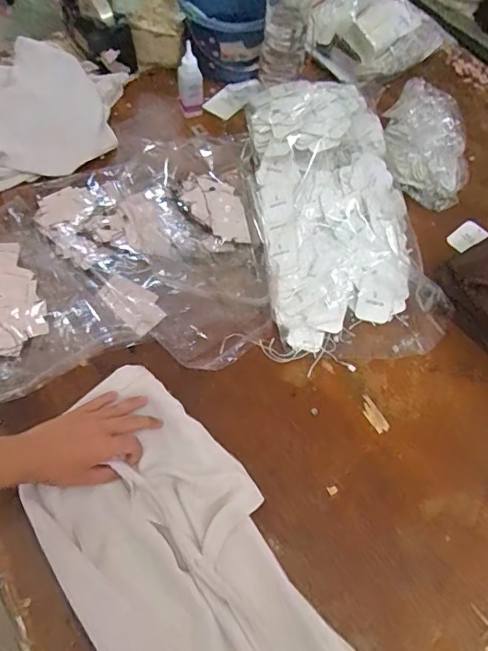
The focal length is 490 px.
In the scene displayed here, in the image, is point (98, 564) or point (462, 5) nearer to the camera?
point (98, 564)

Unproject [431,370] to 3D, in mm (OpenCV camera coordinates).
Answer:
(269, 65, 704)

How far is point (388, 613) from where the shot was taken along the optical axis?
0.55m

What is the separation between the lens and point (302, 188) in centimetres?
78.3

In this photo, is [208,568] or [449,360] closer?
[208,568]

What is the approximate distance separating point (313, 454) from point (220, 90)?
722mm

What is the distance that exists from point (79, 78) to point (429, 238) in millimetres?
682

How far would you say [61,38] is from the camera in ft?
3.24

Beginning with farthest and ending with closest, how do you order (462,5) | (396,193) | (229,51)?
1. (462,5)
2. (229,51)
3. (396,193)

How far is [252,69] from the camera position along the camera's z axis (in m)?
0.94

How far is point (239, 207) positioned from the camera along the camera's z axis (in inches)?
31.08

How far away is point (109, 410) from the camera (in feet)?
1.93

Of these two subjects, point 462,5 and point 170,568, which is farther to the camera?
point 462,5

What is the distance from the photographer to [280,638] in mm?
507

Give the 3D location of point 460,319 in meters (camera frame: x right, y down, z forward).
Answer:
(0.312, -0.008, 0.706)

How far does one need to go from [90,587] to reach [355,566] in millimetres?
298

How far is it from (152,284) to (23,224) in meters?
0.23

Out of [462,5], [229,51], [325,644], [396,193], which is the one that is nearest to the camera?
[325,644]

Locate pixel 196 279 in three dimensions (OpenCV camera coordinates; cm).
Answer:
(-7.2, -7.0, 75.0)

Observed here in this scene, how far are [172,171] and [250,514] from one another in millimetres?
561

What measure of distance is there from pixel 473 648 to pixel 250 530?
273 millimetres

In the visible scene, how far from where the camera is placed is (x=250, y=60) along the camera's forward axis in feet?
3.05

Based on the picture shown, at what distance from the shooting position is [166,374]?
653 millimetres
